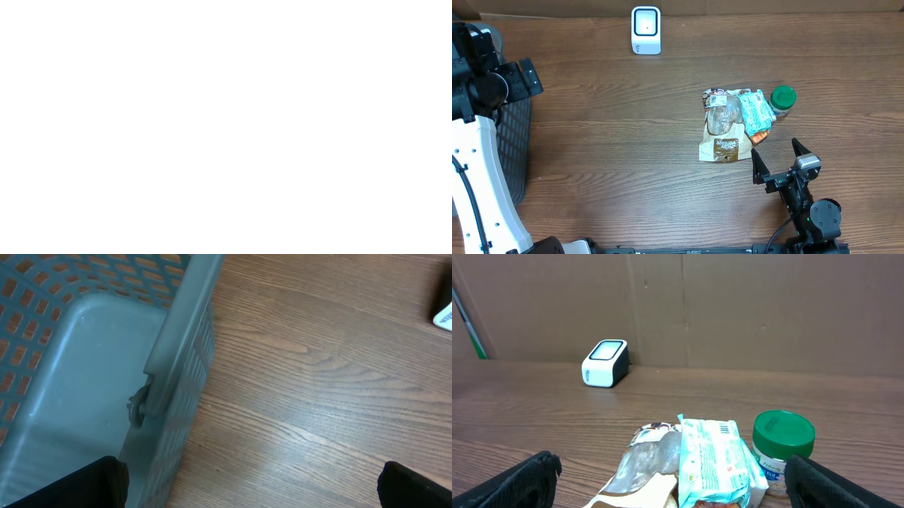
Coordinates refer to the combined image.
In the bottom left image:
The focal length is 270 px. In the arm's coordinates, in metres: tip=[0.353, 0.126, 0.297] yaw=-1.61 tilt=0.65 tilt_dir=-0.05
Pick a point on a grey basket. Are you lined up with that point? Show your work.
Grey basket: pixel (77, 354)
Going straight down, the gripper lands at: (247, 443)
Gap right in the image ≈ -0.252 m
Gap up in the image ≈ 0.125 m
Image right, in the arm's axes = (cos(yaw), sin(yaw)) = (cos(-1.61), sin(-1.61)) = (-0.039, -0.999)
Image up, in the arm's axes = (-sin(yaw), cos(yaw)) = (0.999, -0.039)
Move = gap right × image right + gap up × image up = -0.252 × (-0.039, -0.999) + 0.125 × (0.999, -0.039) = (0.135, 0.247) m
Target = tip + move = (0.353, 0.126) + (0.135, 0.247) = (0.488, 0.373) m
Distance to move = √(0.135² + 0.247²) = 0.281 m
Lined up (within 0.02 m)? 0.281 ≥ 0.02, so no
